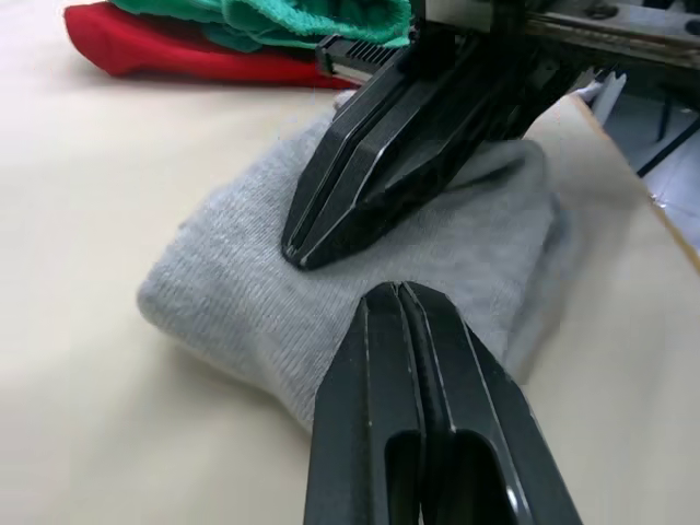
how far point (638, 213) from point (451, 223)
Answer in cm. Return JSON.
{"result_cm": 12.1}
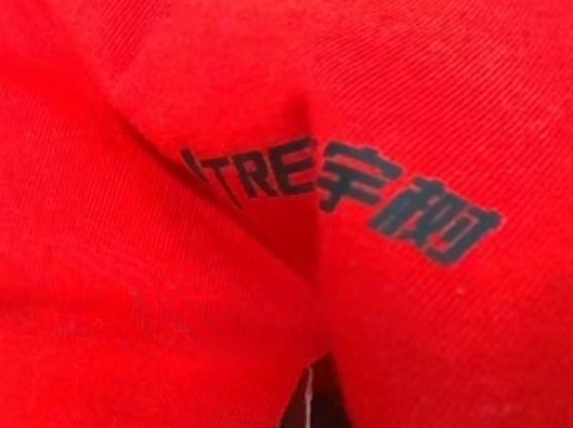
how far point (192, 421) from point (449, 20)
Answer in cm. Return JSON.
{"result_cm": 5.8}
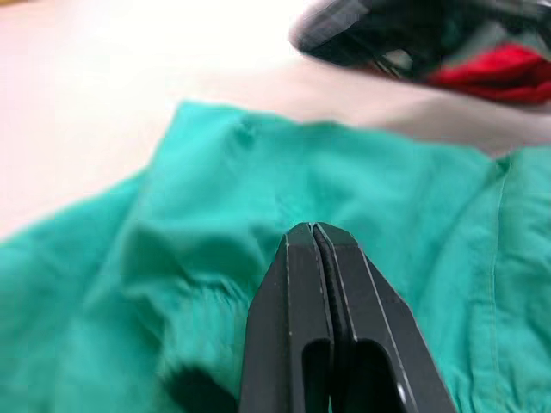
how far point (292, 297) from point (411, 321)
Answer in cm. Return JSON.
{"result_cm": 2.2}
